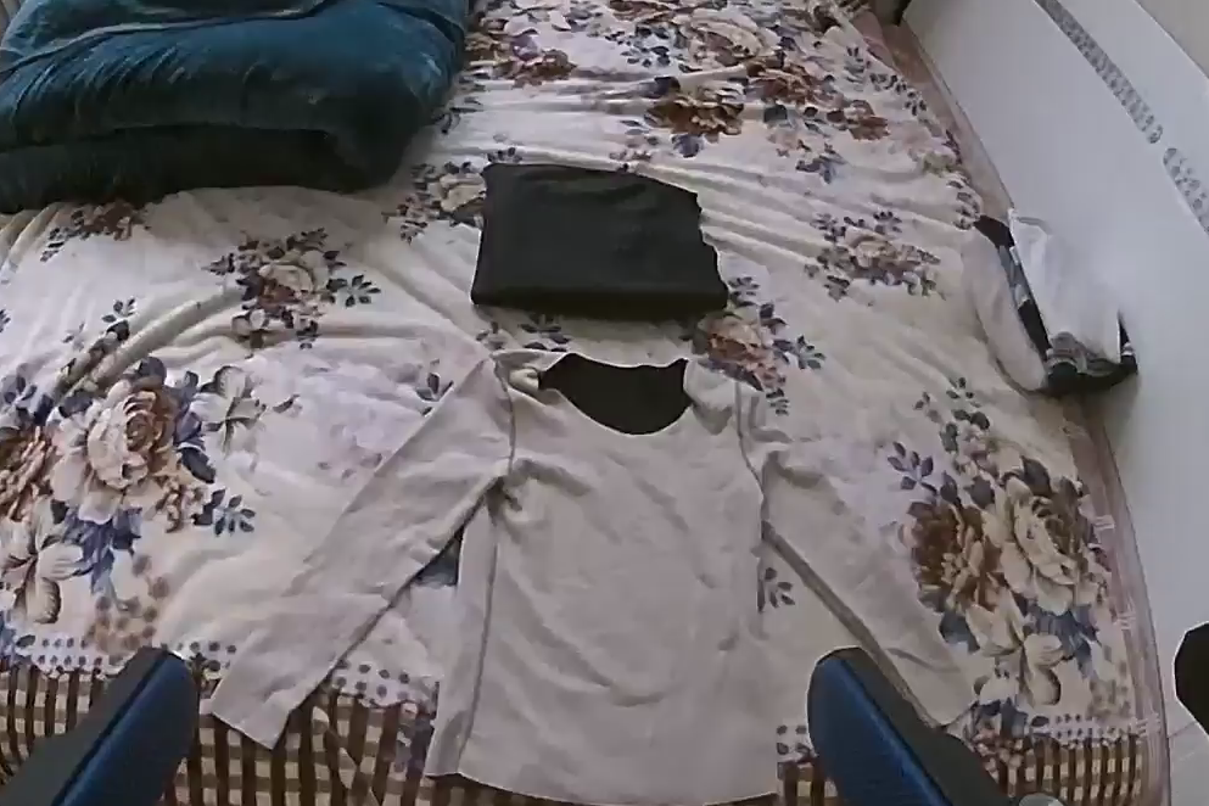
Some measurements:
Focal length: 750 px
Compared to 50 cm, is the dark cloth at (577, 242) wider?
no
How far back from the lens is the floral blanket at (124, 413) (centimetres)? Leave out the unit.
83.2
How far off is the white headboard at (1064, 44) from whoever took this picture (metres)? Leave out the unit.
0.923
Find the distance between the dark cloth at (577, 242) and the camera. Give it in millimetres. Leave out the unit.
947
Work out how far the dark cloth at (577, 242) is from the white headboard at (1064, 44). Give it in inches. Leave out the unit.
41.0
